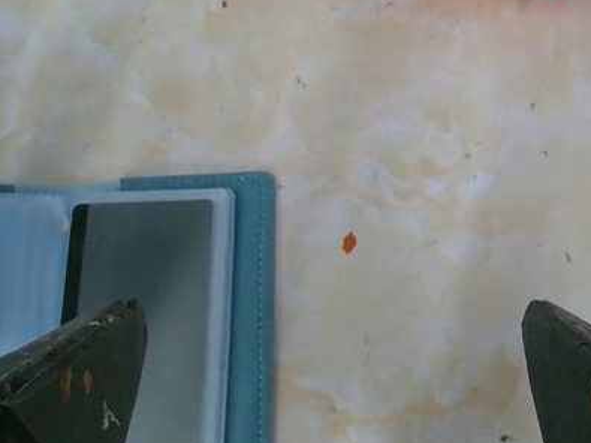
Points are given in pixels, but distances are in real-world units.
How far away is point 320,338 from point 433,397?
0.042m

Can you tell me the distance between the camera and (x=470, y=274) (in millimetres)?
212

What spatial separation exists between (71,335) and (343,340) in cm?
11.5

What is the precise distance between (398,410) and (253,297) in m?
0.062

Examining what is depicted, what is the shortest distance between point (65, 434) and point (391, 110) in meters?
0.161

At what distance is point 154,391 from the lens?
22.0cm

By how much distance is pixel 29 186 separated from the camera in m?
0.259

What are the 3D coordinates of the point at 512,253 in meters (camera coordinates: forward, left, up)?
(0.210, -0.072, -0.011)

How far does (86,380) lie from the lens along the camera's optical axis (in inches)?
4.68

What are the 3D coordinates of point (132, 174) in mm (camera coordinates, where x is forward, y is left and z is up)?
(252, 61, 18)

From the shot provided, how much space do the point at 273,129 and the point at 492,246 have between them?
0.296 feet

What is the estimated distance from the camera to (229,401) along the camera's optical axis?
21.8cm

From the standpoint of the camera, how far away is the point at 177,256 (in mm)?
229

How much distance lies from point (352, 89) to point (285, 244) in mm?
62

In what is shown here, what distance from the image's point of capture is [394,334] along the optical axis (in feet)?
0.702

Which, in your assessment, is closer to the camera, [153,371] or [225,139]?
[153,371]

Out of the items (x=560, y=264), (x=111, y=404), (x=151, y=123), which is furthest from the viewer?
(x=151, y=123)

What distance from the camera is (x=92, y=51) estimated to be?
0.883 feet

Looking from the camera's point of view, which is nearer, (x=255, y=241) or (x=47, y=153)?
(x=255, y=241)

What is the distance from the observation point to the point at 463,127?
0.223 metres

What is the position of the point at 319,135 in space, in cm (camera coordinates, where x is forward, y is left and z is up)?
(23.6, -0.9, 3.1)

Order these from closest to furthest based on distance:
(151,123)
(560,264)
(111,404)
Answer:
1. (111,404)
2. (560,264)
3. (151,123)
